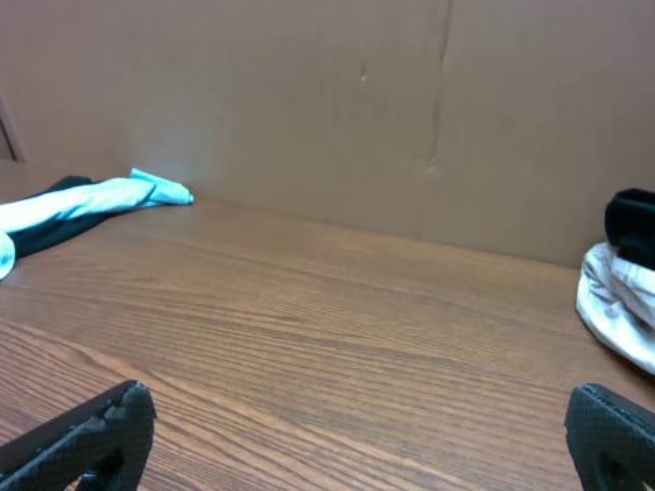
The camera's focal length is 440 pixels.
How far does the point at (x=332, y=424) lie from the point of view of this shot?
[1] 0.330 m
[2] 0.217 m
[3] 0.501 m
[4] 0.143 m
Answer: 1
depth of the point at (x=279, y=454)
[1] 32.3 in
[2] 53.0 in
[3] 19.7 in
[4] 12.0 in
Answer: 4
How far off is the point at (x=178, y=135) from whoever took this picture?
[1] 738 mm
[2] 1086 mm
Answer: 1
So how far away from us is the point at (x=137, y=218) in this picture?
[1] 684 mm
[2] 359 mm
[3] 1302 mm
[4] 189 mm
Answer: 1
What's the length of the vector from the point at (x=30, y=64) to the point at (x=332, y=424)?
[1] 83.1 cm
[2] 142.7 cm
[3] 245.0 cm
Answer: 1
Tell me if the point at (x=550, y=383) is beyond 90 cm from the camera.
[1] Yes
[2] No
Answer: 2
